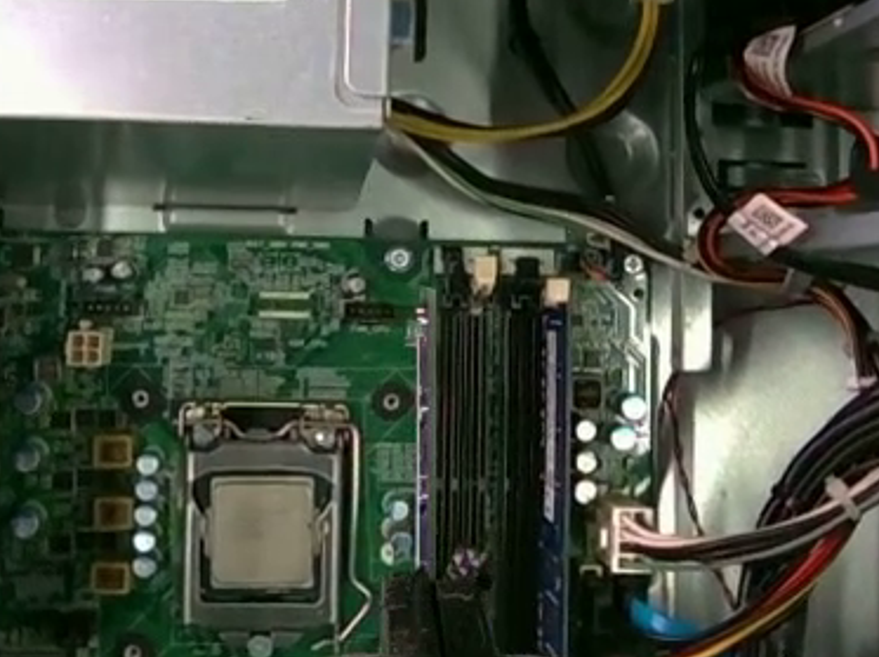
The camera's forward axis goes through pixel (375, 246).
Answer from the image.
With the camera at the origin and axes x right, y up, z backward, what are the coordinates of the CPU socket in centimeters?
(-3.2, -7.1, -27.5)
